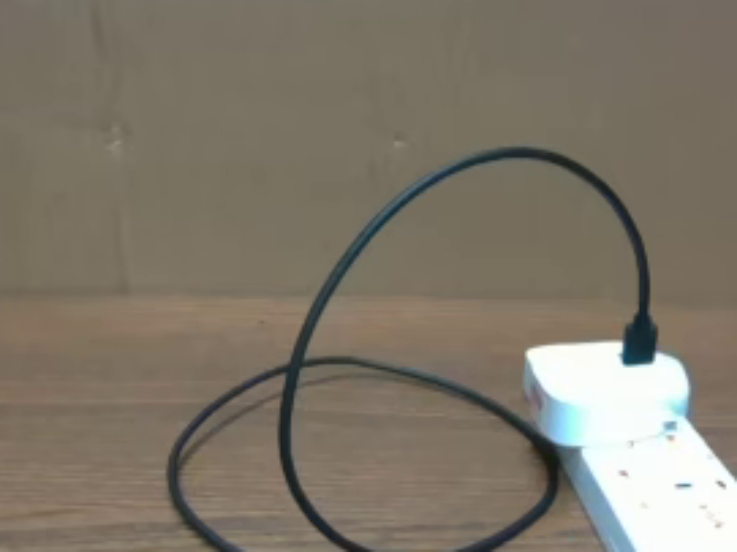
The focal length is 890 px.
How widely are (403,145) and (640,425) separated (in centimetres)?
26.5

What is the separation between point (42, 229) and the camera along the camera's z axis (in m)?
0.62

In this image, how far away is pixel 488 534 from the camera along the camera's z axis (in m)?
0.39

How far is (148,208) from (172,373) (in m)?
0.14

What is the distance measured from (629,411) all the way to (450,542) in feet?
0.33

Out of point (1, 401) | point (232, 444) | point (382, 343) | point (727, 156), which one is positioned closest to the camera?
point (232, 444)

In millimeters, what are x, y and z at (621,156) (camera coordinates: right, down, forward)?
(165, -78, 601)

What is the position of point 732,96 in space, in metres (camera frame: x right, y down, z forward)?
(0.230, -0.113, 0.586)

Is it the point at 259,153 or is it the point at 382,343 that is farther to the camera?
the point at 259,153

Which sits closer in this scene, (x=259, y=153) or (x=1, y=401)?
(x=1, y=401)

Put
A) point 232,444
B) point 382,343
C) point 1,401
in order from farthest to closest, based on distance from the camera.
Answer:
point 382,343 → point 1,401 → point 232,444

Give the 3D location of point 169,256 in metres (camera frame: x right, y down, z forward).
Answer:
(-0.143, -0.013, 0.629)

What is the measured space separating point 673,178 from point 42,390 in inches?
16.78

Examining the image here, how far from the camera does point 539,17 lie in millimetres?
568

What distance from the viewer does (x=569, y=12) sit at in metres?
0.57

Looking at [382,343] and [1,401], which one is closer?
[1,401]

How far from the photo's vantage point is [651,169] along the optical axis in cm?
60.4

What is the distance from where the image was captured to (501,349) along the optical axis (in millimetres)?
563

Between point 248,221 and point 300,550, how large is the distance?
11.53 inches

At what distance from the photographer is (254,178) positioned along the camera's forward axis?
60.7 cm

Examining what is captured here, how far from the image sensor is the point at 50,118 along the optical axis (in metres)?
0.59

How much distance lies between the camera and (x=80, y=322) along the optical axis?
0.59 m

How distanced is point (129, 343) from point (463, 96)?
0.882 feet
